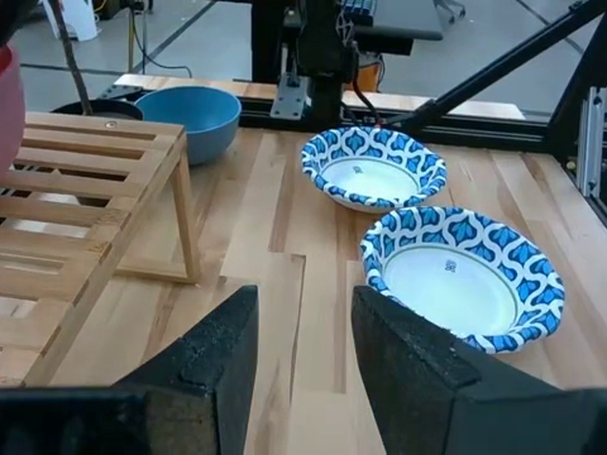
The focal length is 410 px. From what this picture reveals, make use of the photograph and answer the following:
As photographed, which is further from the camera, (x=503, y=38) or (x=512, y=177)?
(x=503, y=38)

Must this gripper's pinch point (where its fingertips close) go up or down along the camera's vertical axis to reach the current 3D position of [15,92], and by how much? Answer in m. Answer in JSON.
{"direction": "up", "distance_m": 0.093}

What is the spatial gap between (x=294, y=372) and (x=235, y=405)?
29.2 centimetres

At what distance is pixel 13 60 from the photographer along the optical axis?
7.92 inches

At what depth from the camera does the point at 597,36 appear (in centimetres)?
56.6

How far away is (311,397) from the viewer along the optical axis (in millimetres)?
334

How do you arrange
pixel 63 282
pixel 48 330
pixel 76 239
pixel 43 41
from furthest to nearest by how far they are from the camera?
pixel 43 41 → pixel 76 239 → pixel 63 282 → pixel 48 330

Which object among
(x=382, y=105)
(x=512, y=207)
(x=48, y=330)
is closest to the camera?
(x=48, y=330)

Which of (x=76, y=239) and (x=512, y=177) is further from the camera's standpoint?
(x=512, y=177)

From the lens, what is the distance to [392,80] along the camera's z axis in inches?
109.62

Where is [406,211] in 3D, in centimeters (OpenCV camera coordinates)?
(11.2, -1.7, 46.3)

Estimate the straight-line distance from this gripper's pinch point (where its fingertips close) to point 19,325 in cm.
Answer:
14.0

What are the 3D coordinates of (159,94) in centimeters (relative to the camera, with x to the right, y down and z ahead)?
(-21.0, -19.5, 58.4)

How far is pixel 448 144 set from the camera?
676mm

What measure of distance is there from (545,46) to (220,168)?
1.529 feet

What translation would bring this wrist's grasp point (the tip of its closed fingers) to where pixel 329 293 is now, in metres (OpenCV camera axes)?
(0.025, 0.047, 0.307)

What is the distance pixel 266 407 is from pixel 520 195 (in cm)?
45.4

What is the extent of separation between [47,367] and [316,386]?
8.83 inches

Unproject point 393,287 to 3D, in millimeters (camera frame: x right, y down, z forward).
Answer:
(91, 61, 428)

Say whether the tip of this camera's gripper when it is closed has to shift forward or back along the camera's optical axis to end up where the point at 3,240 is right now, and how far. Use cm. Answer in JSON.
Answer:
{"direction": "forward", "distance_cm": 9.4}

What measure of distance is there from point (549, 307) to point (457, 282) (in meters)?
0.090

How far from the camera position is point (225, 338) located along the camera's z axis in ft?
0.238

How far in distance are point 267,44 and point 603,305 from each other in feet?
2.898

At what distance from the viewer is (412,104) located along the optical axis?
770 millimetres

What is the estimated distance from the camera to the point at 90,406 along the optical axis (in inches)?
1.31

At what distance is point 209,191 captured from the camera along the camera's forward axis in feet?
1.749

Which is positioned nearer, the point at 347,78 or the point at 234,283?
the point at 234,283
